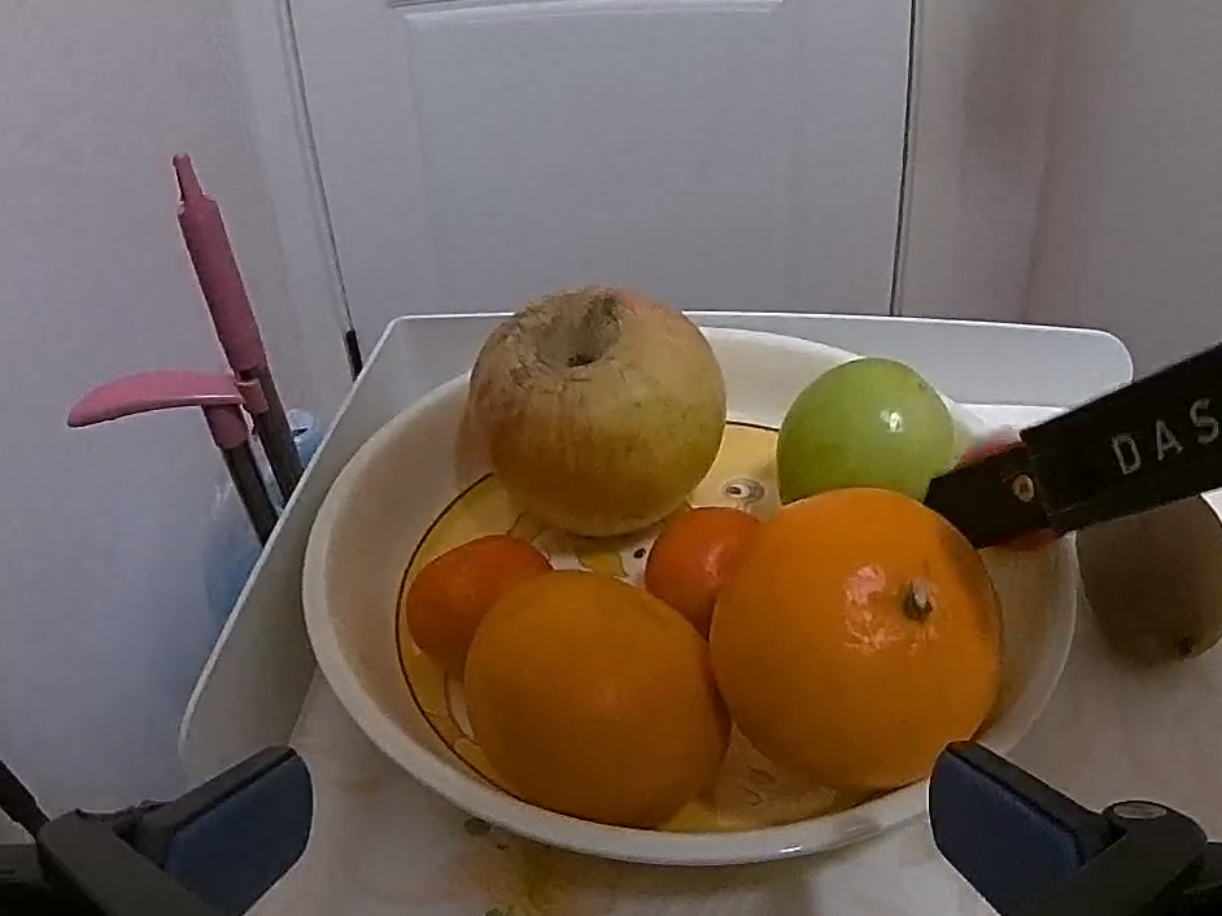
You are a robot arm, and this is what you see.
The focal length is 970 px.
### I need the actual distance from the white tray @ column 261, row 668 to the orange @ column 860, row 616, not the on-screen one.
0.147 m.

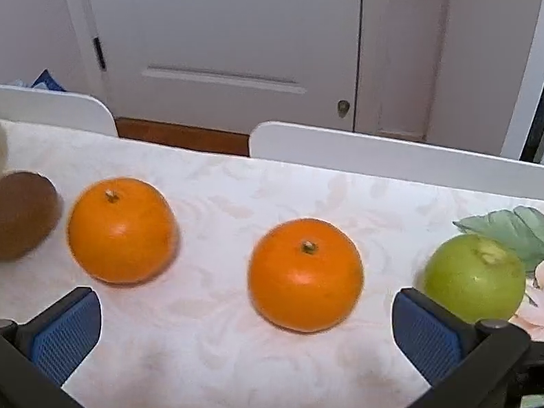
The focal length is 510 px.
### I need the actual distance from the brown kiwi @ column 16, row 214 to the green apple @ column 474, row 276, not the on-screen one.
0.261 m.

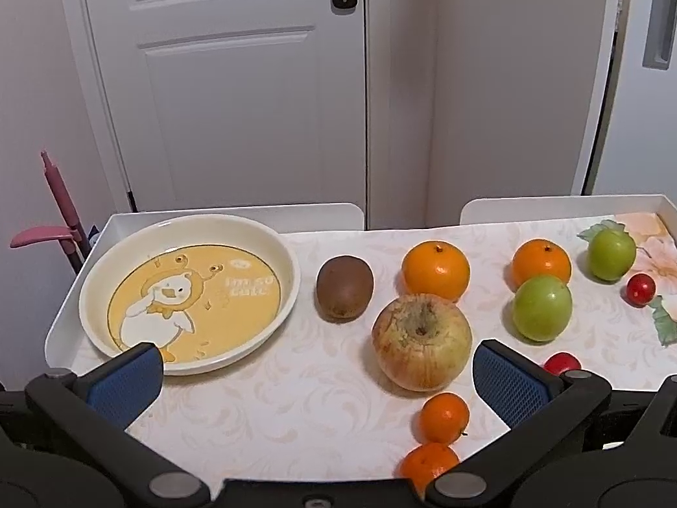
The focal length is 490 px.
### I need the actual distance from the kiwi @ column 344, row 285 to the large yellowish apple @ column 420, row 335, not the on-screen one.
0.100 m.

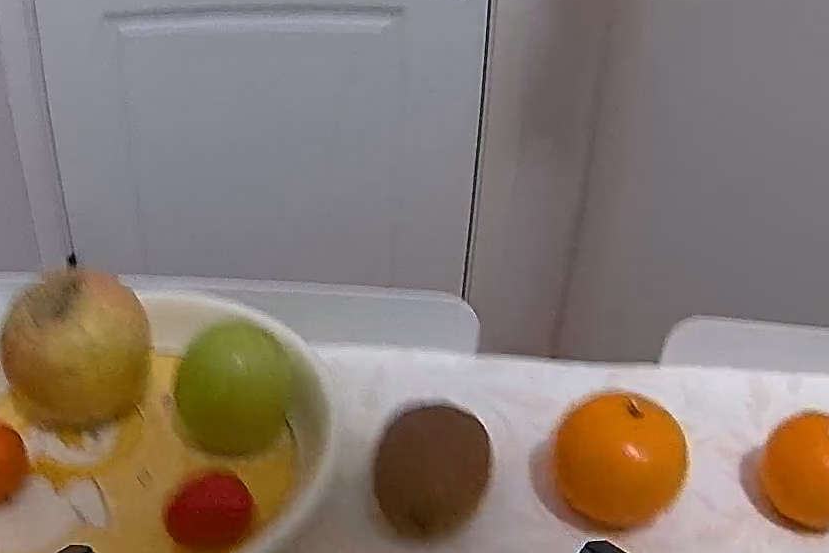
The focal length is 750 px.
### I need the actual distance from the tangerine @ column 618, row 445 to the small red fruit @ column 212, row 508, not the on-screen one.
0.164 m.

